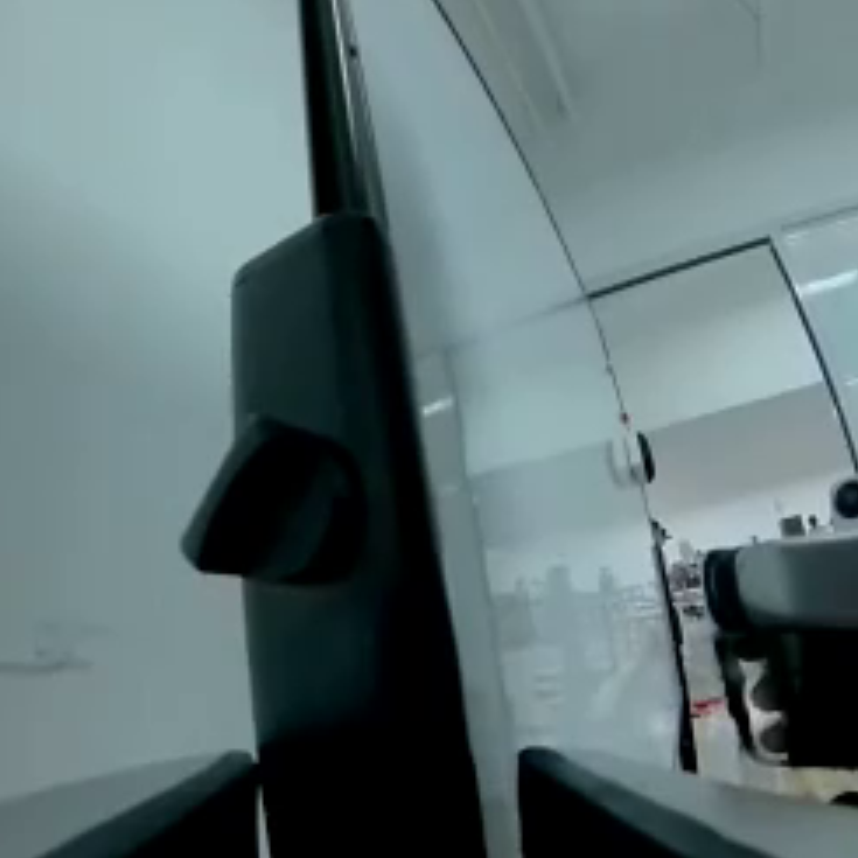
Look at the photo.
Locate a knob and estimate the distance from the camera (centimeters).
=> (x=274, y=509), 9.4cm
